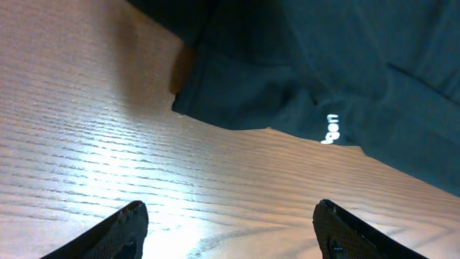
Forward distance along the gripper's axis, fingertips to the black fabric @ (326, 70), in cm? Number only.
14.0
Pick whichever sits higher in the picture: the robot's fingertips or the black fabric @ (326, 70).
the black fabric @ (326, 70)
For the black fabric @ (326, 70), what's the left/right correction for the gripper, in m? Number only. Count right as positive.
+0.086
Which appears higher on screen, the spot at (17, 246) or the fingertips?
the fingertips
